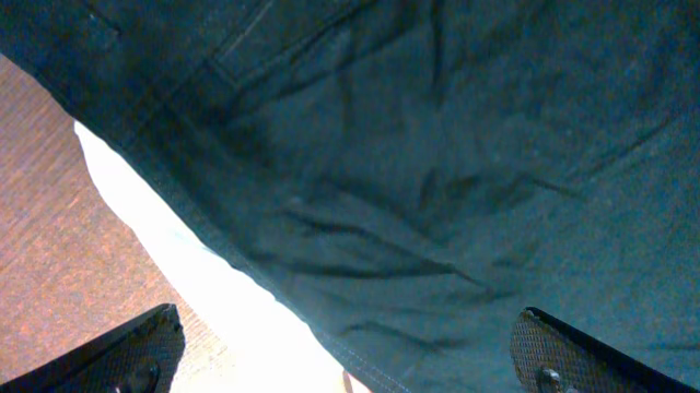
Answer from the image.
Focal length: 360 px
the navy garment near (431, 153) forward distance from tips along the tool axis (inches) ... 4
fingertip-to-navy garment near (431, 153) lateral offset (inches; count left as positive) ... -2
TCP vertical move in camera frame for the navy garment near (431, 153) ... up
